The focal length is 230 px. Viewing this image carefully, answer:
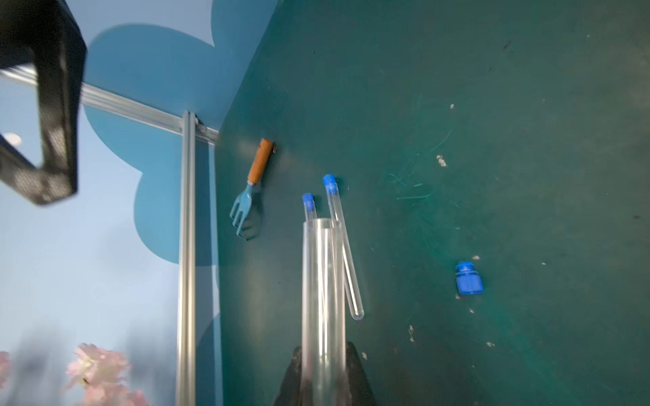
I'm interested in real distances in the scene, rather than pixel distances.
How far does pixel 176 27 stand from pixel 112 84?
229 millimetres

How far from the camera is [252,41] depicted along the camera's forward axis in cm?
52.5

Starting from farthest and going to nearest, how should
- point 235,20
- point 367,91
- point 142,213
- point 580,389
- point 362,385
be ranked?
point 142,213, point 235,20, point 367,91, point 580,389, point 362,385

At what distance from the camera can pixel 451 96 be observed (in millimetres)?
189

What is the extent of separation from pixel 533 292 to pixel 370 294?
0.405 feet

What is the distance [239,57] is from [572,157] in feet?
2.09

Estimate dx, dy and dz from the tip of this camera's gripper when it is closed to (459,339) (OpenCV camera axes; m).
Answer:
(0.102, 0.031, 0.073)

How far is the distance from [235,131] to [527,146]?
0.58m

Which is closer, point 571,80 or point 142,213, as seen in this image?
point 571,80

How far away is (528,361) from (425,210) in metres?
0.11

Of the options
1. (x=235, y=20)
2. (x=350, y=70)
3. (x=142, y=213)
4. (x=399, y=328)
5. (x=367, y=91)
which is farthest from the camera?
(x=142, y=213)

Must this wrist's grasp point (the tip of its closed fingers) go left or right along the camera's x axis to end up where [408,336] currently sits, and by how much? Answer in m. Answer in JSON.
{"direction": "right", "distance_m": 0.076}

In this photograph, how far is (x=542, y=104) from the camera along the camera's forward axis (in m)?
0.15

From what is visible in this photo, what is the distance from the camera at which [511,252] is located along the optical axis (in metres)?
0.15

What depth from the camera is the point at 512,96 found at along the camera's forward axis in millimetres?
158

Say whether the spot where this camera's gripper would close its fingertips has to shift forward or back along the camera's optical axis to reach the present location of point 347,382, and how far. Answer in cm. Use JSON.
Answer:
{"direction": "back", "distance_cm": 2.6}

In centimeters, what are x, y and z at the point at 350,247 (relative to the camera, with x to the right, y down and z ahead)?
(3.4, 2.9, 25.4)

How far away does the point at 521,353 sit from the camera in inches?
5.59

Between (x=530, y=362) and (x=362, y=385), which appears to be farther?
(x=530, y=362)

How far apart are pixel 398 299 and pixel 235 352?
0.39 metres

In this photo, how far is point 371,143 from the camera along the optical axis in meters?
0.25

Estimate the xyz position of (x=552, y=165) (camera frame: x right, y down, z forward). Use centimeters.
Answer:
(14.3, -3.2, 14.0)

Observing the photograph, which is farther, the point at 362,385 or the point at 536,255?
the point at 536,255

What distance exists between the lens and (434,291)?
7.25 inches

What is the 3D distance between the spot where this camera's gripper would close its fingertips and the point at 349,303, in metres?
0.15

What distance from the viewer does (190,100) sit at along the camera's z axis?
0.63 m

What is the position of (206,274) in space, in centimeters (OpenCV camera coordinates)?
(-28.8, 12.7, 57.4)
